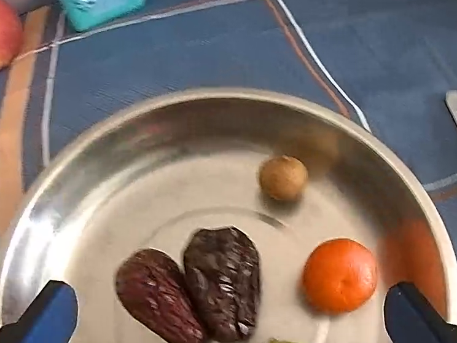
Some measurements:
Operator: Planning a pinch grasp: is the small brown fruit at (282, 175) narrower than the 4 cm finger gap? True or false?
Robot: True
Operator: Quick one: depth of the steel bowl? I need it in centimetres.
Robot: 21.9 cm
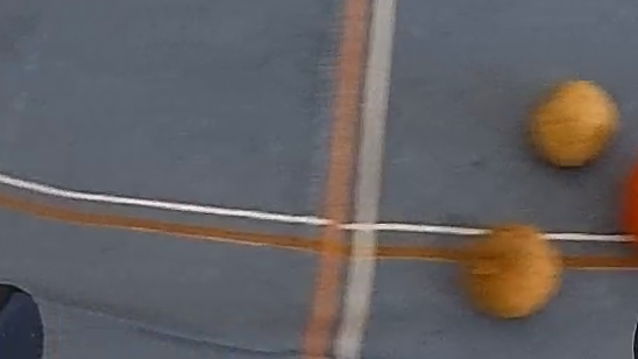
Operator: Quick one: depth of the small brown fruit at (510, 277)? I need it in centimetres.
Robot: 18.1 cm
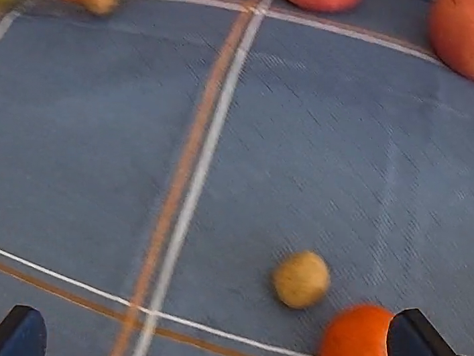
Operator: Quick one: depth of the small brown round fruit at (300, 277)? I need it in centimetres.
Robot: 17.3 cm
